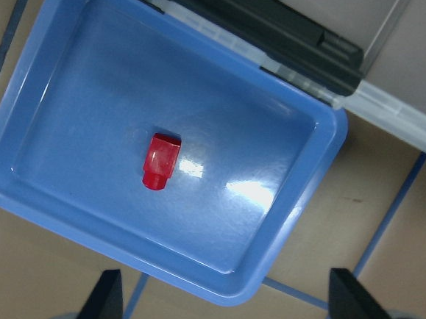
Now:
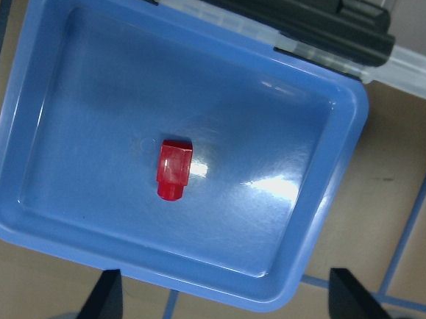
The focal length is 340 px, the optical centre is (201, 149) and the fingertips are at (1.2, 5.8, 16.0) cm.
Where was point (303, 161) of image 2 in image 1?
[281, 172]
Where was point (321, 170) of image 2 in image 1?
[297, 182]
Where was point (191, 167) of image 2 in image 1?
[177, 162]
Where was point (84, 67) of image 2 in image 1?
[93, 54]
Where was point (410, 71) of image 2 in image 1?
[375, 105]
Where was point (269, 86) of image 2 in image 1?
[260, 98]
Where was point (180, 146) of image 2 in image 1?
[169, 141]
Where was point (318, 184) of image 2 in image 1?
[292, 195]
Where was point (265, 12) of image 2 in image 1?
[254, 35]
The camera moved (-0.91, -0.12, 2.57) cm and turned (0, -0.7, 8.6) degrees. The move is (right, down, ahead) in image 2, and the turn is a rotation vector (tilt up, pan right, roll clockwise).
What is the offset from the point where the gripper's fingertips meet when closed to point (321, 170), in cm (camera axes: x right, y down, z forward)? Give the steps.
Same point in image 1: (297, 182)
Lens distortion: small
Without the rotation = (297, 182) rotated by (0, 0.7, -8.6) degrees = (305, 167)
Shift in x = 305 - 321 = -16 px
Pixels from centre = 305 - 201 = 104 px
Depth = (focal length × move right - pixels from centre × move ahead) / shift = (340 × (-0.91) - 104 × 2.57) / (-16) = (-309.4 - 267.28) / (-16) = -576.68 / (-16) = 36.0 cm
Right of the camera = (x - centre x) × depth / focal length = (321 - 201) × 36.0 / 340 = 12.7 cm
Down from the camera = (y - centre y) × depth / focal length = (170 - 149) × 36.0 / 340 = 2.2 cm
From the fingertips = (right, down, depth) - fingertips = (12.7, 2.2, 36.0) - (1.2, 5.8, 16.0) = (11.5, -3.6, 20.0) cm
Would the fingertips close on that exact spot? no
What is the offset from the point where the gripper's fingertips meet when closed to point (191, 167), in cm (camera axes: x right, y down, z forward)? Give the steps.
Same point in image 1: (177, 162)
Lens distortion: small
Without the rotation = (177, 162) rotated by (0, 0.7, -8.6) degrees = (183, 165)
Shift in x = 183 - 191 = -8 px, too small to triangulate
Depth ≈ 36.4 cm
Right of the camera = (x - centre x) × depth / focal length = (191 - 201) × 36.4 / 340 = -1.1 cm
Down from the camera = (y - centre y) × depth / focal length = (167 - 149) × 36.4 / 340 = 1.9 cm
From the fingertips = (right, down, depth) - fingertips = (-1.1, 1.9, 36.4) - (1.2, 5.8, 16.0) = (-2.3, -3.9, 20.4) cm
Would the fingertips close on that exact spot? no
